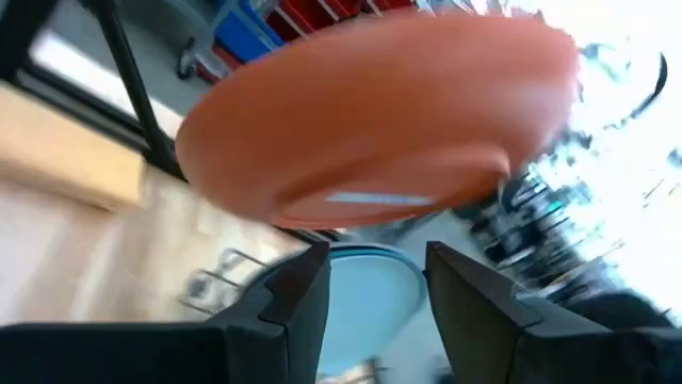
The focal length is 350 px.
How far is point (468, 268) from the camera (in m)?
0.083
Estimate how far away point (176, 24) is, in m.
2.615
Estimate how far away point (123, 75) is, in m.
0.478
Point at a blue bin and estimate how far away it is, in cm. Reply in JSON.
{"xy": [245, 33], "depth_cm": 226.8}
